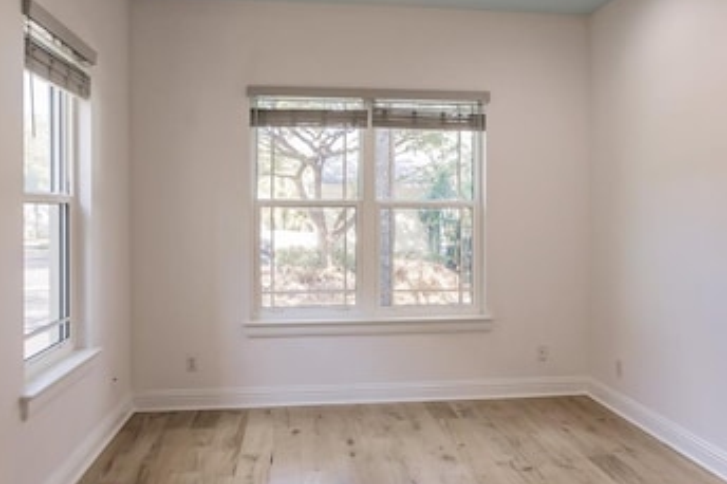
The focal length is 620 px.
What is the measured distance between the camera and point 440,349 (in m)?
4.47

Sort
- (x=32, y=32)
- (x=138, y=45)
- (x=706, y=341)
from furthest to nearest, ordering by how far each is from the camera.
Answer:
(x=138, y=45) → (x=706, y=341) → (x=32, y=32)

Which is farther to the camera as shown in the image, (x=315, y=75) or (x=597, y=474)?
(x=315, y=75)

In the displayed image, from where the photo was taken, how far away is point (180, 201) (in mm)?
4247

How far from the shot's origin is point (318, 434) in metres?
3.80

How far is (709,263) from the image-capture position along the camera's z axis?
3216 mm

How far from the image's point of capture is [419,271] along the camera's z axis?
180 inches

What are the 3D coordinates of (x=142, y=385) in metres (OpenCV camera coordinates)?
(-1.49, 0.97, 4.27)

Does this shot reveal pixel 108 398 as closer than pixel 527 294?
Yes

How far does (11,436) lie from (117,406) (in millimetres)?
1460

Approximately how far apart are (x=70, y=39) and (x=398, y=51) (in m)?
2.15

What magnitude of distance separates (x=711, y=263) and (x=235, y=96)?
3.13 m

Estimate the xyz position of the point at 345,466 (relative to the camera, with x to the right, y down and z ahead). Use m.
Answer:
(-0.09, 1.19, 3.31)

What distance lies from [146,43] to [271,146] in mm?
1066

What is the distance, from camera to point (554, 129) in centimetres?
451

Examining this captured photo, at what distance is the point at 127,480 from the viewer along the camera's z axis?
10.4 feet

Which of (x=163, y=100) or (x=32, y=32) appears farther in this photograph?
(x=163, y=100)

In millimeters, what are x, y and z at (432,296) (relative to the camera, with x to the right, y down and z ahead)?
(519, 403, 4565)

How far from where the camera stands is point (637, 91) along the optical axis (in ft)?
12.7

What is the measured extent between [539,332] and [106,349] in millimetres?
2947

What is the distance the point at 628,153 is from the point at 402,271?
5.78 feet

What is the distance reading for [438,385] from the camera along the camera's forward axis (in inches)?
176

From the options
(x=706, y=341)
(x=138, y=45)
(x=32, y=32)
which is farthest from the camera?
(x=138, y=45)
